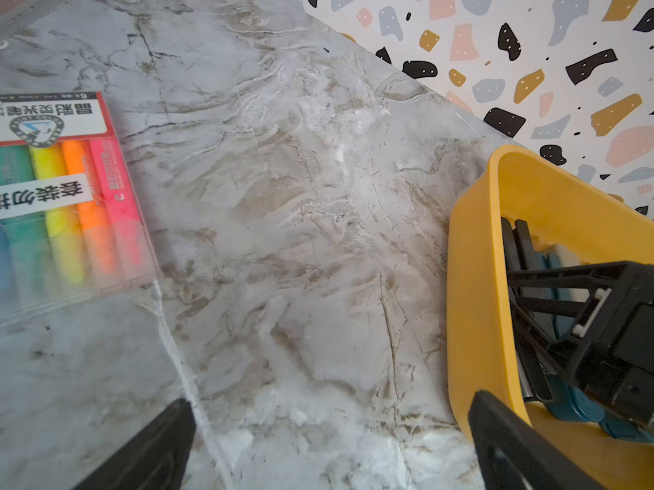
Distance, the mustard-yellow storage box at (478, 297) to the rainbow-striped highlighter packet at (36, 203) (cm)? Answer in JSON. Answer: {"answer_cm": 27.1}
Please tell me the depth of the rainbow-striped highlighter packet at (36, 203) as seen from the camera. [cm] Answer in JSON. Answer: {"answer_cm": 15.3}
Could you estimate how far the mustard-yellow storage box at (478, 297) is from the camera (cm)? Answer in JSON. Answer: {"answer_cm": 18.5}
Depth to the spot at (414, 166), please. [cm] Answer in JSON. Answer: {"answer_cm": 30.1}
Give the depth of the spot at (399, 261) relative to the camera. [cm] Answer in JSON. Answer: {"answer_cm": 24.2}
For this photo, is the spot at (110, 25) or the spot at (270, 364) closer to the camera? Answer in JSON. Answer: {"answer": "spot at (270, 364)"}
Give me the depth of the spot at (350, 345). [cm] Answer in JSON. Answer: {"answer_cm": 19.6}
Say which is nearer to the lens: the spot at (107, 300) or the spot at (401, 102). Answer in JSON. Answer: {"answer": "spot at (107, 300)"}
